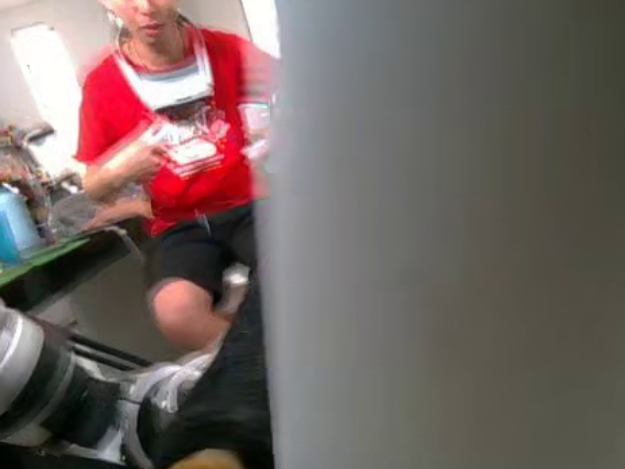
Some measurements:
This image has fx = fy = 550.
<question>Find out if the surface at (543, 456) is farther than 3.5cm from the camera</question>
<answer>yep</answer>
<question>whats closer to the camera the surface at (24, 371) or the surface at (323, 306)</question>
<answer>Comparing the surface at (24, 371) with the surface at (323, 306), the nearer to the camera is the surface at (323, 306).</answer>
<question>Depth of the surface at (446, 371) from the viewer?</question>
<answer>The camera is separated from the surface at (446, 371) by 5.1cm.</answer>
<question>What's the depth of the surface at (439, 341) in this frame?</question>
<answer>Along the camera's viewing axis, the surface at (439, 341) is 5.0cm out.</answer>
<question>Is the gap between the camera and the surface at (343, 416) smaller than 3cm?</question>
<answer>nope</answer>
